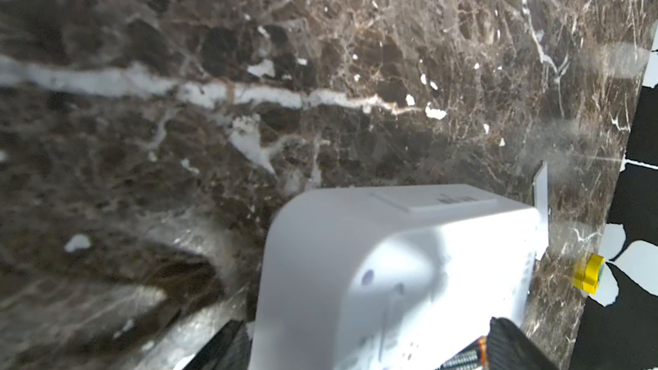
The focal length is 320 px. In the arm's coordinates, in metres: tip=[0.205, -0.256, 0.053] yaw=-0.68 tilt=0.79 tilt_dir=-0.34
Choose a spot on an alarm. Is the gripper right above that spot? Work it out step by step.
Alarm: at (384, 269)
Going straight down, the gripper lands at: (362, 332)
Gap right in the picture ≈ 0.001 m
Gap up in the picture ≈ 0.023 m
Picture right, in the arm's axes = (cos(yaw), sin(yaw)) = (cos(-0.68), sin(-0.68)) = (0.778, -0.629)
Picture up, in the arm's axes = (-sin(yaw), cos(yaw)) = (0.629, 0.778)
Move = gap right · picture right + gap up · picture up = 0.001 · (0.778, -0.629) + 0.023 · (0.629, 0.778) = (0.015, 0.017) m
Goal = tip + move = (0.205, -0.256) + (0.015, 0.017) = (0.220, -0.239) m
Length of the move = √(0.015² + 0.017²) = 0.023 m
Lined up (within 0.02 m)? 0.023 ≥ 0.02, so no
